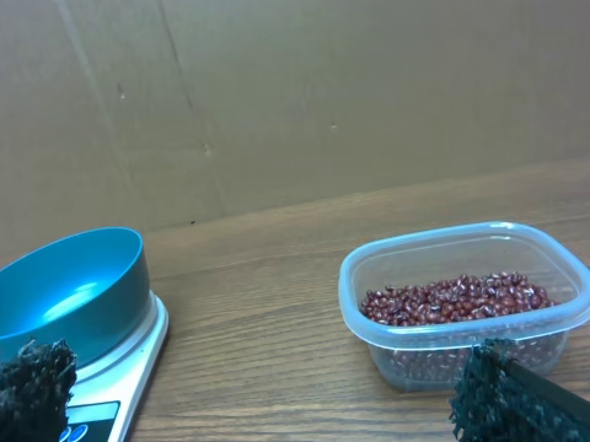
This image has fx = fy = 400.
Prompt: State the distance between the gripper fingertips and the blue bowl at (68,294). Give it in inches. Tell me briefly.
Response: Approximately 16.0 in.

Prompt: How should I move, left or right, to get my gripper in line with the white scale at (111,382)? Tell me briefly.
Response: Left!

Prompt: In the gripper's own frame, what's the up/down move from the current aim to the white scale (inches)? Tell me briefly.
Response: That's 7.6 in down, gripper frame.

Prompt: What's the remaining forward stroke to the white scale (inches)? Tell me briefly.
Response: 6.9 in forward.

